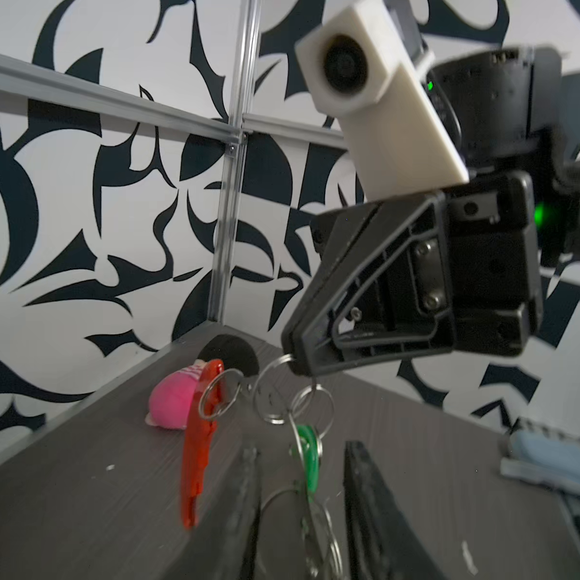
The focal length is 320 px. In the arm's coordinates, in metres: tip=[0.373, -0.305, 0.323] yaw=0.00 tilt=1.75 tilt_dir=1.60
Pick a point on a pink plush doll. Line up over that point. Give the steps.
Pink plush doll: pixel (170, 397)
Where the gripper would land: below the picture
Offset right in the picture ≈ -0.146 m
Offset up in the picture ≈ 0.329 m
Picture right, in the arm's axes = (cos(yaw), sin(yaw)) = (cos(0.00), sin(0.00)) = (1.000, 0.000)
Picture up, in the arm's axes = (-sin(yaw), cos(yaw)) = (0.000, 1.000)
Move = offset right × picture right + offset up × picture up = -0.146 × (1.000, 0.000) + 0.329 × (0.000, 1.000) = (-0.146, 0.329) m
New position = tip + move = (0.373, -0.305) + (-0.146, 0.329) = (0.227, 0.024) m
Length of the move = √((-0.146)² + 0.329²) = 0.360 m
Lined up before moving (within 0.02 m)? 0.360 ≥ 0.02, so no
